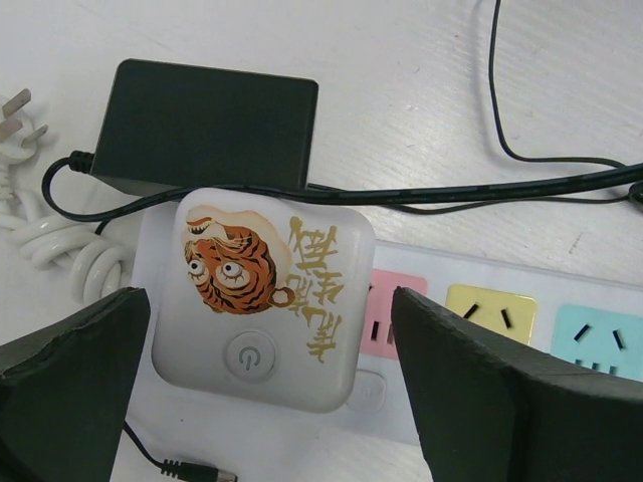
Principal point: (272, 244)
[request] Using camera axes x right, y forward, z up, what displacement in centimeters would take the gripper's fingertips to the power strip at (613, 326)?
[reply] (14.0, 2.1, -1.5)
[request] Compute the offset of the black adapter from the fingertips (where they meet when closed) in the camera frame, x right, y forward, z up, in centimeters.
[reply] (-1.8, 0.0, 5.8)
